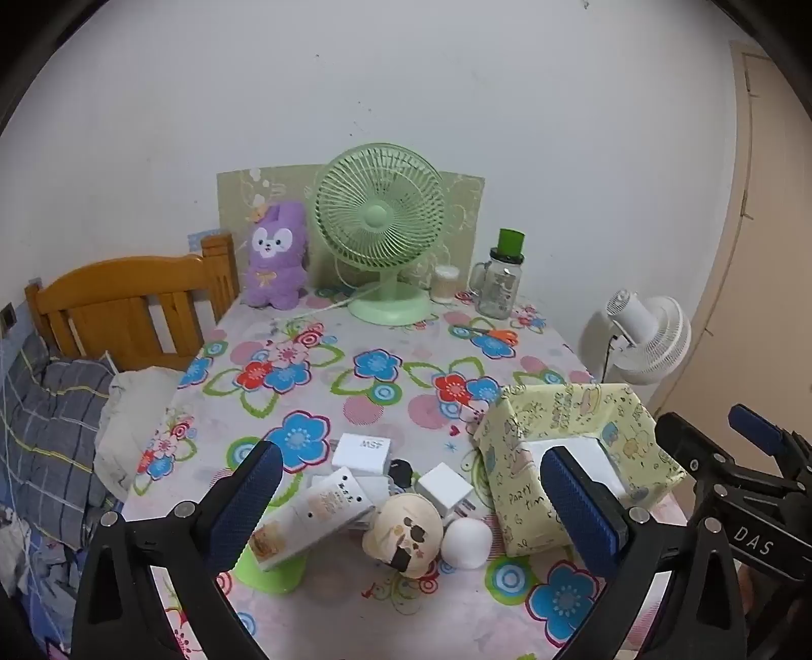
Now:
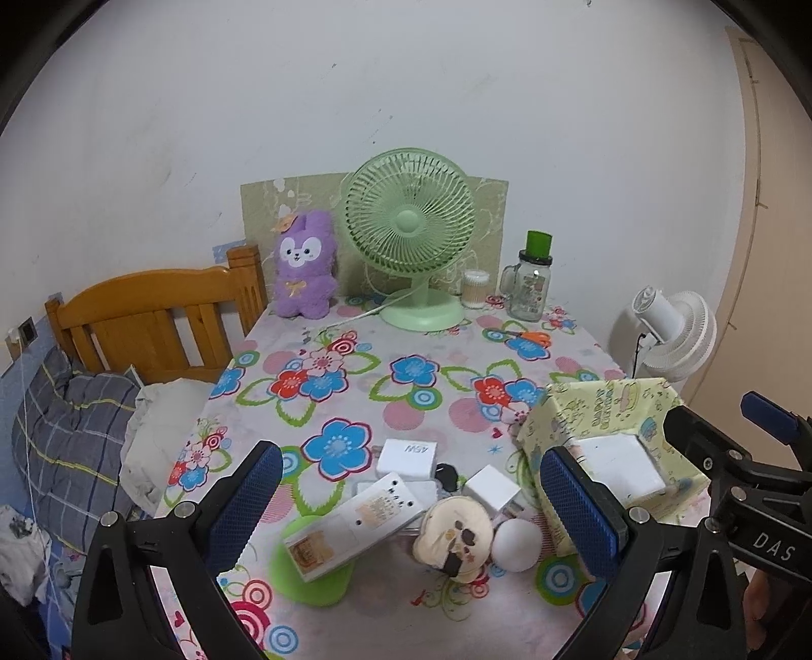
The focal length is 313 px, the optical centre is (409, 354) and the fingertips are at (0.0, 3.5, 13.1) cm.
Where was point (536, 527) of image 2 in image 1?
[487, 526]
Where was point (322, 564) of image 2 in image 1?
[276, 554]
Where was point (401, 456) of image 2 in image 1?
[356, 451]
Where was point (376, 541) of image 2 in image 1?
[325, 535]
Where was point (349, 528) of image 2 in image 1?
[301, 520]
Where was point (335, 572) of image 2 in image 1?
[288, 563]
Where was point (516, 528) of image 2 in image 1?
[467, 527]
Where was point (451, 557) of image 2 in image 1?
[399, 552]
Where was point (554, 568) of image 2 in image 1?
[505, 568]
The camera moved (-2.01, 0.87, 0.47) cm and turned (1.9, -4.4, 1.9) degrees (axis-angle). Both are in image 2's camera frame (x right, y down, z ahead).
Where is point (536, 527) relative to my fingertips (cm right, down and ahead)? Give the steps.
Same point in image 1: (487, 526)
Lens distortion: too large to triangulate
Estimated depth ~ 24.4 cm
Right of the camera ~ 11.9 cm
Down from the camera ~ 16.2 cm
Offset = (right, down, depth) - fingertips = (11.9, 16.2, 24.4) - (0.0, 3.5, 13.1) = (11.9, 12.7, 11.3) cm
Is that point where the fingertips would close? no
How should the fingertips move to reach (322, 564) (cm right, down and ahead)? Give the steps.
Same point in image 1: (276, 554)
Lens distortion: too large to triangulate
Estimated depth ~ 20.1 cm
Right of the camera ~ -6.9 cm
Down from the camera ~ 16.7 cm
Offset = (right, down, depth) - fingertips = (-6.9, 16.7, 20.1) - (0.0, 3.5, 13.1) = (-6.9, 13.2, 7.0) cm
Is that point where the fingertips would close? no
